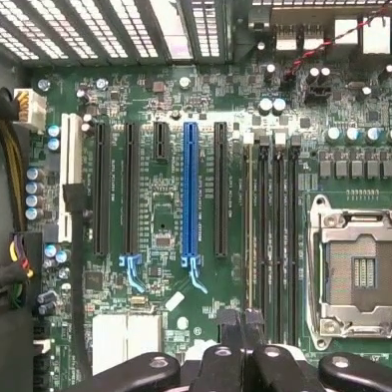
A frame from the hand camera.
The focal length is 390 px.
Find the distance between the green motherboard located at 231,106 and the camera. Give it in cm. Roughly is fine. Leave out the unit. 27
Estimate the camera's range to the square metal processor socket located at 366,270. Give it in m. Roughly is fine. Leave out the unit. 0.25
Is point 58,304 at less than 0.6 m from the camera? Yes
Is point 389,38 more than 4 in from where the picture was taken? Yes
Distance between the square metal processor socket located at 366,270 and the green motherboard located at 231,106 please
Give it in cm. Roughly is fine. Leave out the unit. 14
